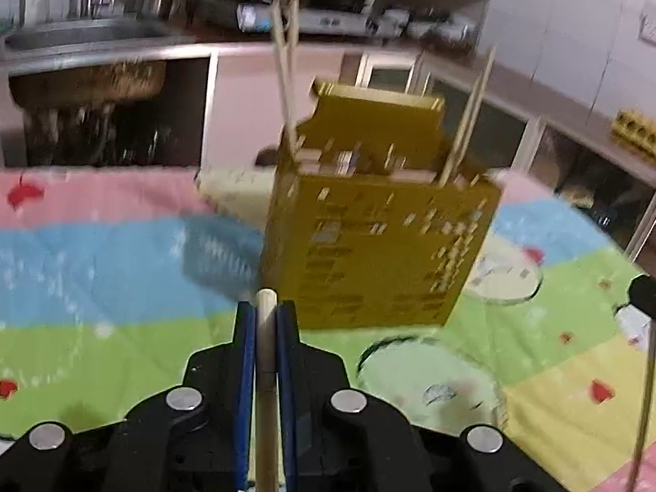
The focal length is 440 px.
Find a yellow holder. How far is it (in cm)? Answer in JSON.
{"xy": [365, 238], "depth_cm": 27.9}
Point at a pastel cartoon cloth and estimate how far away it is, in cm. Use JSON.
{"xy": [14, 302], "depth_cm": 28.7}
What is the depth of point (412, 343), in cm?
31.4
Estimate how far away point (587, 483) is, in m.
0.201
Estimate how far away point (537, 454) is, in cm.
22.9
